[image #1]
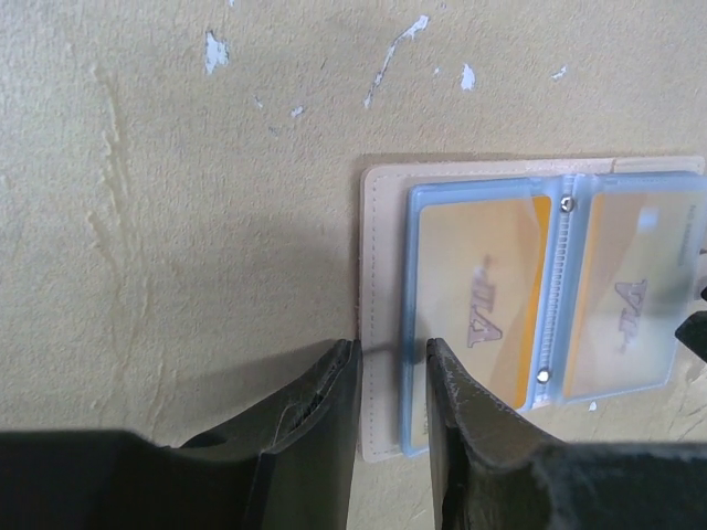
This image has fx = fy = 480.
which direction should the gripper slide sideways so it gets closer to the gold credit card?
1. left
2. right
2
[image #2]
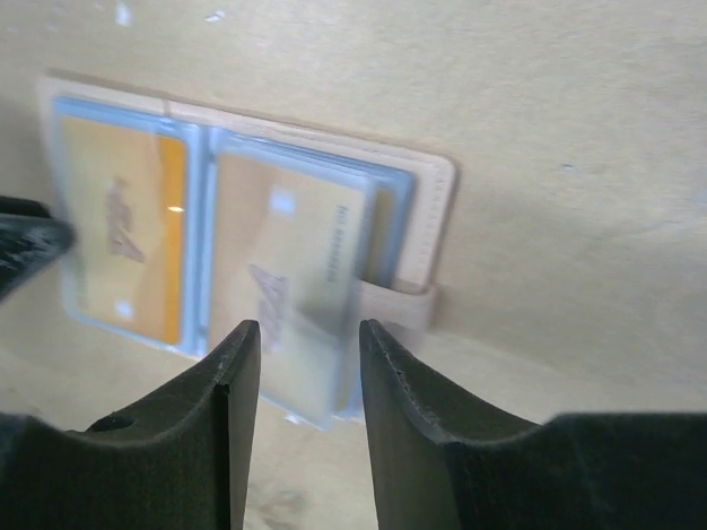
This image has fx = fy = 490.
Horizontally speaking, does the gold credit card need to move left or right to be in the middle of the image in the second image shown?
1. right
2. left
1
